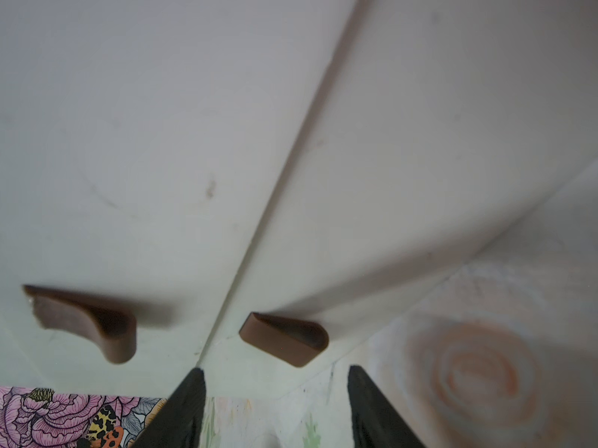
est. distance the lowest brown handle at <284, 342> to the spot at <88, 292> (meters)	0.07
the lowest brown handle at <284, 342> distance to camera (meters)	0.11
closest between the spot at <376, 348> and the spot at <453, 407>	spot at <453, 407>
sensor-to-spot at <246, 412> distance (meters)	0.24
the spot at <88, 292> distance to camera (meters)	0.08
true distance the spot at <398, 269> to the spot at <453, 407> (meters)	0.04
